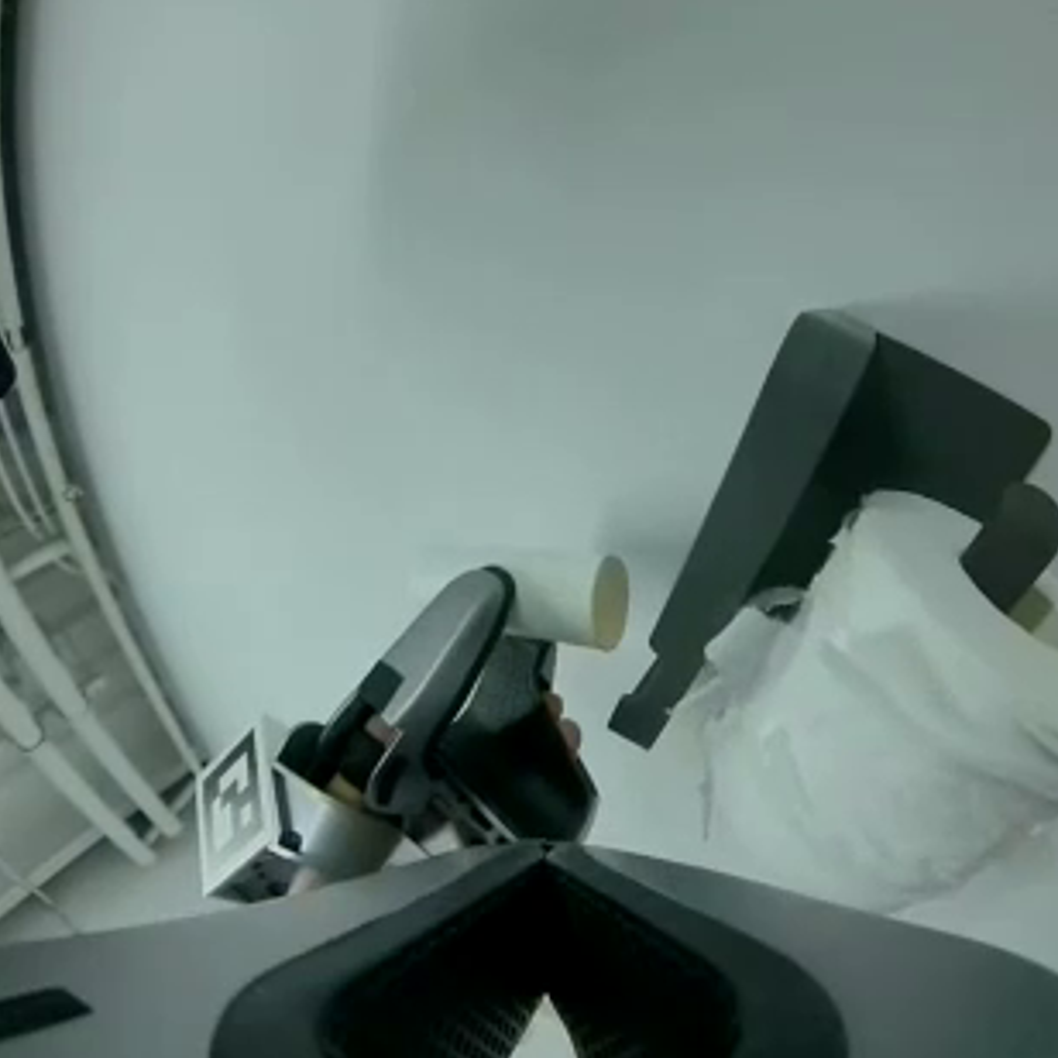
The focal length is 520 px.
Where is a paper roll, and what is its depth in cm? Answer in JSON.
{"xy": [571, 599], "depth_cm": 20.9}
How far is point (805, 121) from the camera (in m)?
0.14
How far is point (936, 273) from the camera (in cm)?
14.2
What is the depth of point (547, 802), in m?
0.23
